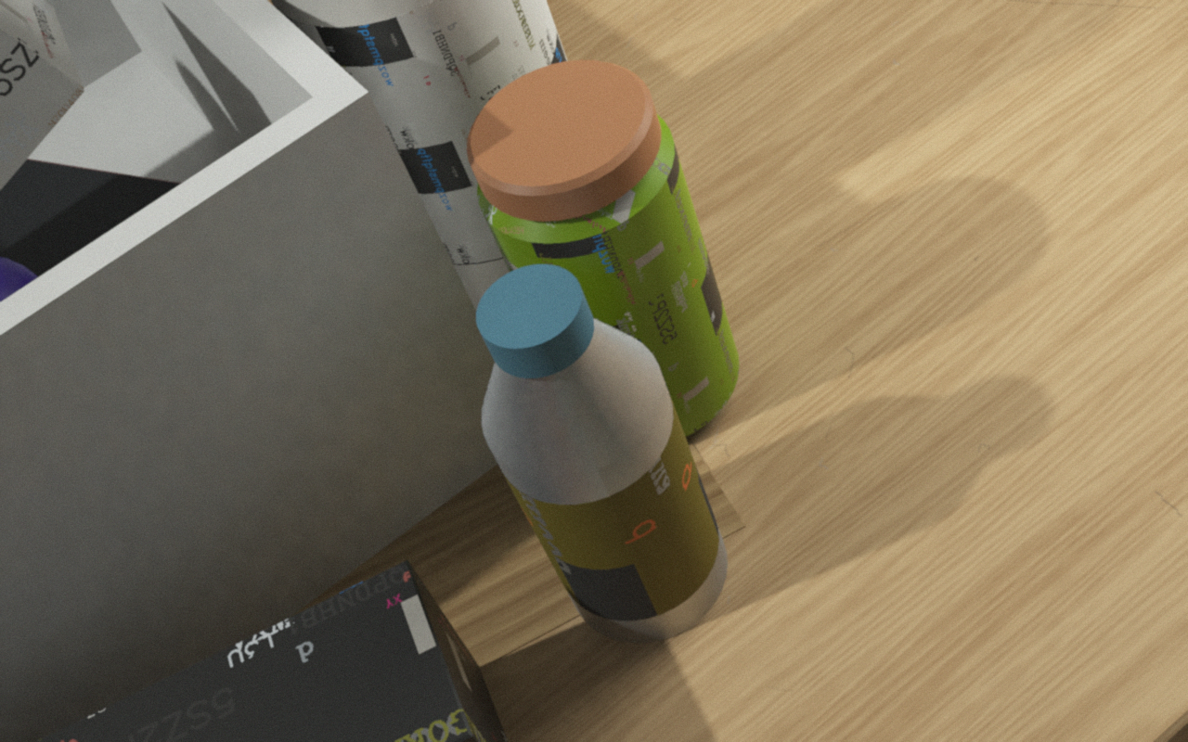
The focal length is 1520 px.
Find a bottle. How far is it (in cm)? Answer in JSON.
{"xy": [598, 459], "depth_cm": 42.3}
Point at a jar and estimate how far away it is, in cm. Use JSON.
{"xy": [608, 217], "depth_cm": 45.8}
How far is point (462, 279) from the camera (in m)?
0.581
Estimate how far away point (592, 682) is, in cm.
49.4
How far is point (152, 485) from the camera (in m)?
0.473
